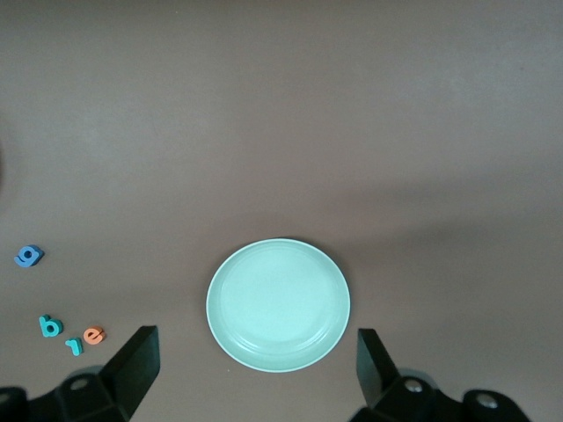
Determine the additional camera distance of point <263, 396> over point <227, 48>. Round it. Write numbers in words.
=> Nine centimetres.
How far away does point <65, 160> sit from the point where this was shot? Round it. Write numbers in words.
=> Forty-five centimetres.
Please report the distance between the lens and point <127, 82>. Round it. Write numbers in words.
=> Forty-four centimetres.
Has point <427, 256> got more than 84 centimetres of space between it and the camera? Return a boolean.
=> False
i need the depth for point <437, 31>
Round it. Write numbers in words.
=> Forty-three centimetres.
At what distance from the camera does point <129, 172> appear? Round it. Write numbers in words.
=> Forty-six centimetres.
